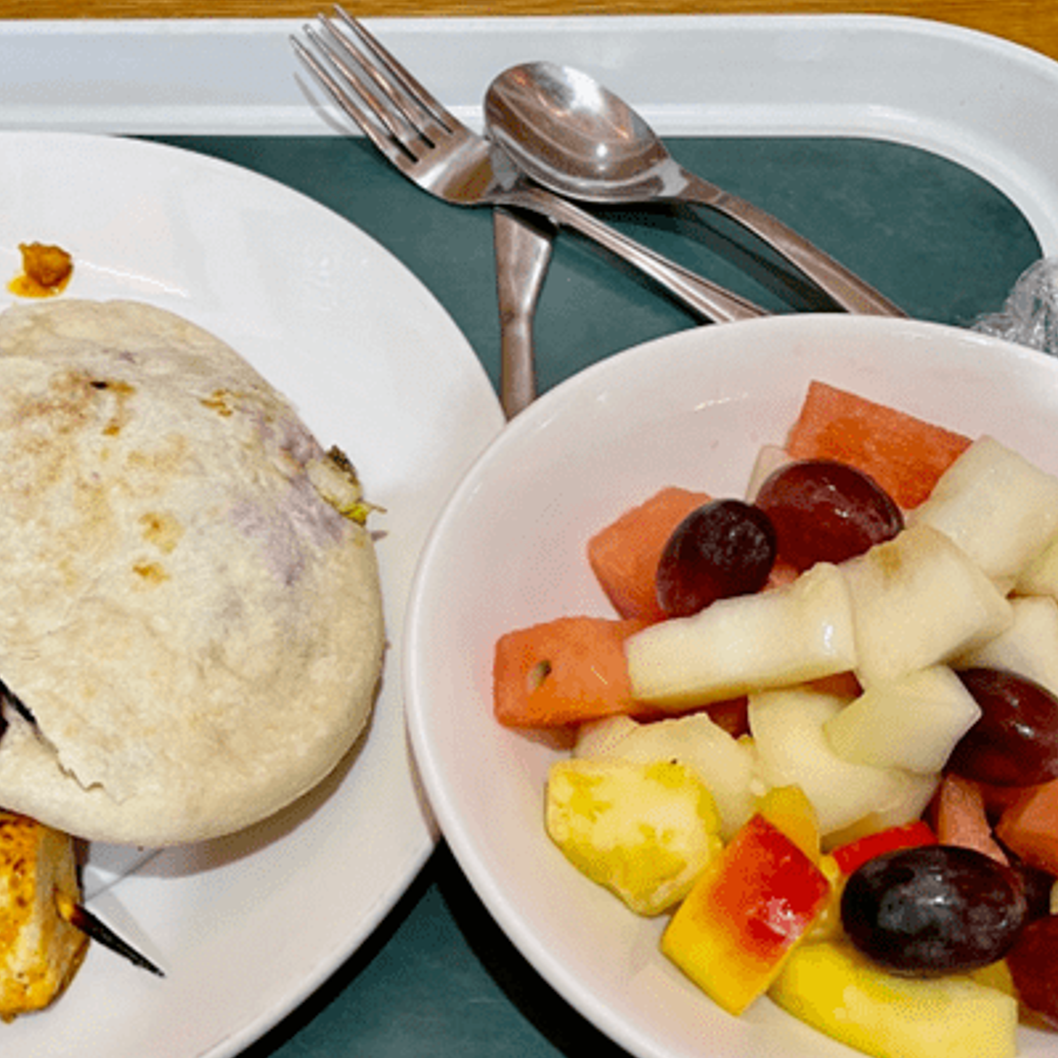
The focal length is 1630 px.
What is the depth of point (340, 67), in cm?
46.9
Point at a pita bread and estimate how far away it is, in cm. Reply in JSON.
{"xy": [107, 576], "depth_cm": 34.0}
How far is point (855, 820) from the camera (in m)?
0.282
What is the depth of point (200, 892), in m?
0.345
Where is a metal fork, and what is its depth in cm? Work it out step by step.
Location: (468, 155)
Opposite edges: (293, 43), (759, 314)
Size in the image = sqrt((759 - 293)^2 + (314 - 43)^2) = 539 px
True size ≈ 15.2 cm
Distance from the camera = focal length * true size / size in the image = 1630 * 15.2 / 539 = 46.0 cm
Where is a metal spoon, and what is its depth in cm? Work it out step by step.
Location: (635, 165)
Opposite edges: (491, 86), (900, 314)
Size in the image = sqrt((900 - 491)^2 + (314 - 86)^2) = 468 px
True size ≈ 12.9 cm
Distance from the camera = focal length * true size / size in the image = 1630 * 12.9 / 468 = 44.9 cm
